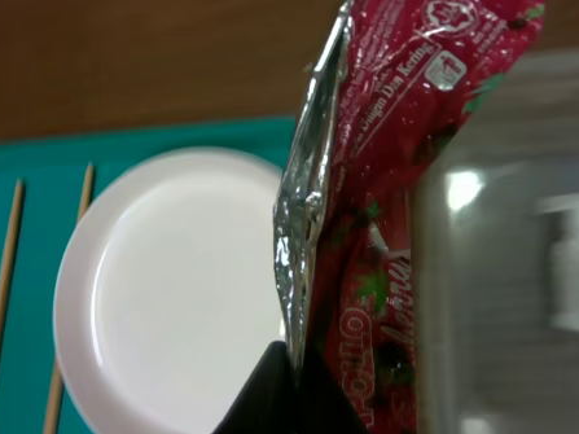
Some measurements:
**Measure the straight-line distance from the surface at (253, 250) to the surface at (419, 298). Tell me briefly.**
A string stretched from the surface at (253, 250) to the surface at (419, 298) would measure 3.7 inches.

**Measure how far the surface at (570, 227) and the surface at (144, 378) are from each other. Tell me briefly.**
The surface at (144, 378) lies at a distance from the surface at (570, 227) of about 9.6 inches.

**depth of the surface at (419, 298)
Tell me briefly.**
The surface at (419, 298) appears at a camera distance of 8.7 inches.

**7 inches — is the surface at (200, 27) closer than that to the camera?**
no

